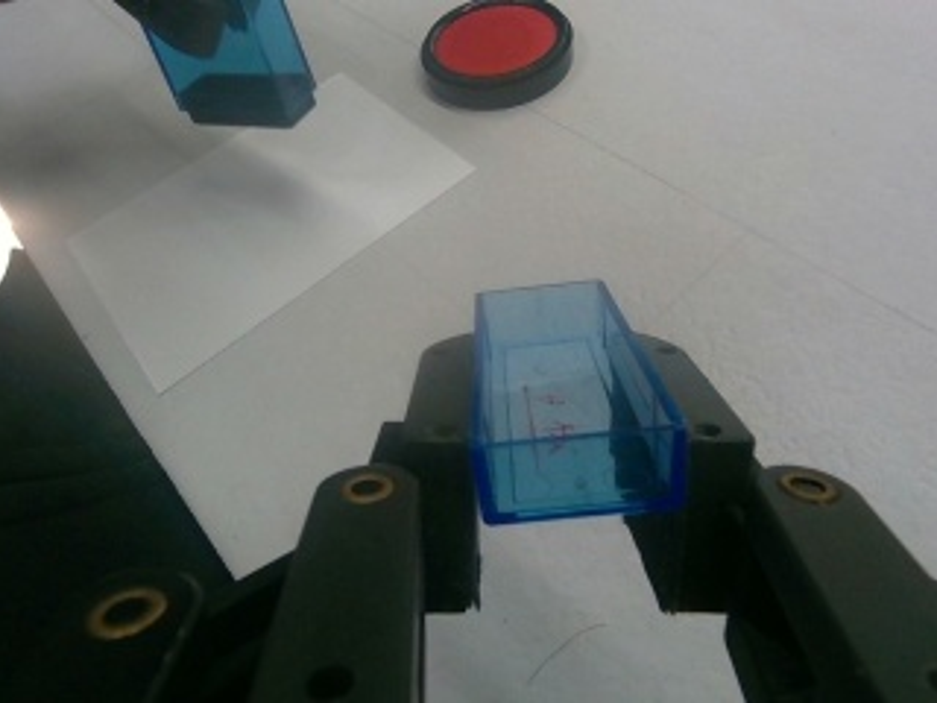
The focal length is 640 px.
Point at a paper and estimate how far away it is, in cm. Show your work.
Pixel: (267, 206)
Edges: (112, 318), (400, 118)
Size in the image = √((400 - 112)² + (318 - 118)²) = 351 px
True size ≈ 14.6 cm
Depth = focal length × true size / size in the image = 640 × 14.6 / 351 = 26.6 cm
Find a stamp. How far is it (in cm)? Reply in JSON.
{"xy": [229, 57], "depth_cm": 21.3}
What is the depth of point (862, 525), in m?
0.065
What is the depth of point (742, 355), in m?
0.197
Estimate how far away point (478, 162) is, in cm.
26.1
